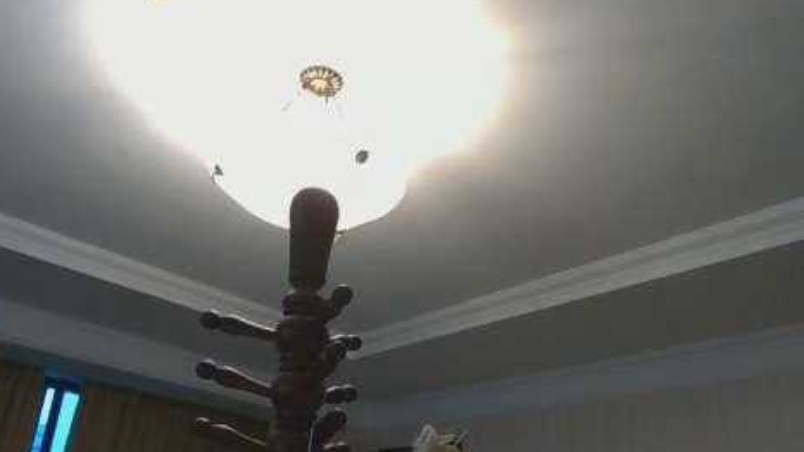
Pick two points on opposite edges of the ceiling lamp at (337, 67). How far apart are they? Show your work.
True size ≈ 123.4 cm
Edges: (106, 67), (502, 67)
Size in the image = 502 - 106 = 396 px
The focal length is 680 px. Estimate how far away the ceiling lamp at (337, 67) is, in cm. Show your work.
Depth = focal length × true size / size in the image = 680 × 123.4 / 396 = 211.9 cm
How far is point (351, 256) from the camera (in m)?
3.27
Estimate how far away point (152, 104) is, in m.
2.28
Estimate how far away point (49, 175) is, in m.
2.78
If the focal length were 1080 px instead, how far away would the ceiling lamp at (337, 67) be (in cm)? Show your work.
Depth = focal length × true size / size in the image = 1080 × 123.4 / 396 = 336.5 cm
